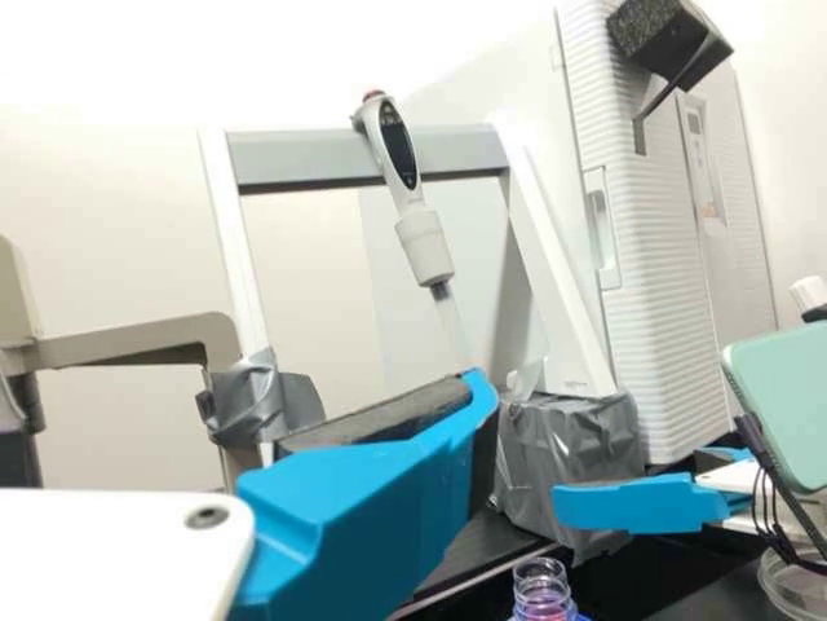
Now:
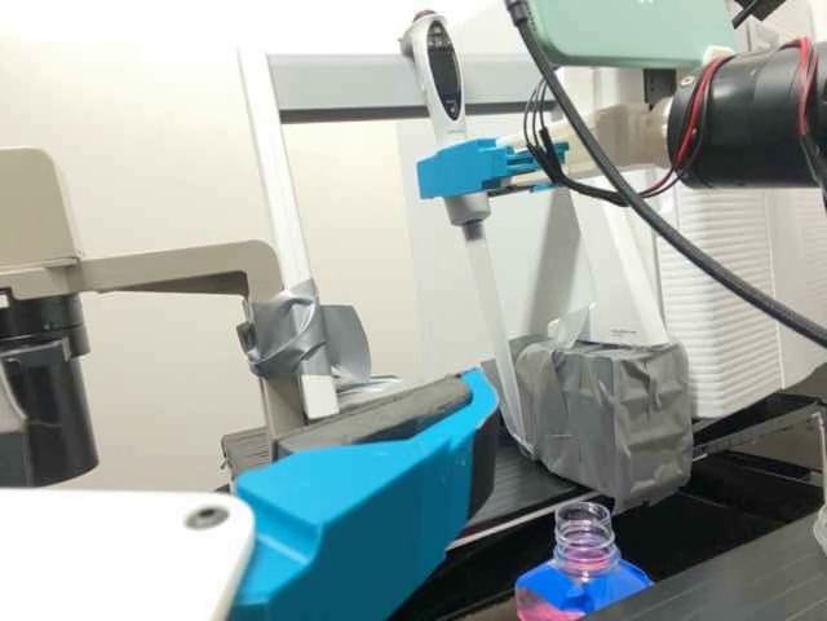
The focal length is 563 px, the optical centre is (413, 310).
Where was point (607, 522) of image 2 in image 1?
[564, 577]
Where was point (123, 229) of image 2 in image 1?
[86, 289]
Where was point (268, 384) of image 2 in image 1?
[227, 453]
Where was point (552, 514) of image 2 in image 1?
[510, 571]
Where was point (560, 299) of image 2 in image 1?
[516, 352]
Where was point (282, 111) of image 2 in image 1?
[240, 185]
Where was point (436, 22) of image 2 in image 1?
[385, 102]
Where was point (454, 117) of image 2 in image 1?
[411, 187]
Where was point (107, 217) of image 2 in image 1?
[70, 278]
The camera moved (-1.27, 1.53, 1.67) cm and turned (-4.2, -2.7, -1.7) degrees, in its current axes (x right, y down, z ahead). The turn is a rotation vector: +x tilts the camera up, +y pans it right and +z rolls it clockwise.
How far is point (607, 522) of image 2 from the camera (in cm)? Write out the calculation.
Same point in image 1: (564, 577)
Lens distortion: small
With the camera's turn undone = (564, 577) rotated by (4.2, 2.7, 1.7) degrees = (580, 536)
Shift in x = 580 - 607 = -27 px
Pixels from centre = 580 - 413 = 167 px
Depth = (focal length * move right - pixels from centre * move ahead) / shift = (563 * (-1.27) - 167 * 1.67) / (-27) = (-715.01 - 278.89) / (-27) = -993.9 / (-27) = 36.8 cm
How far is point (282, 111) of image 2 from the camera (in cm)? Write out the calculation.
Same point in image 1: (240, 185)
Lens distortion: small
With the camera's turn undone = (240, 185) rotated by (4.2, 2.7, 1.7) degrees = (270, 138)
Shift in y = 138 - 111 = 27 px
Pixels from centre = 138 - 310 = -172 px
Depth = (focal length * move down - pixels from centre * move ahead) / shift = (563 * 1.53 - (-172) * 1.67) / 27 = (861.39 - (-287.24)) / 27 = 1148.63 / 27 = 42.5 cm
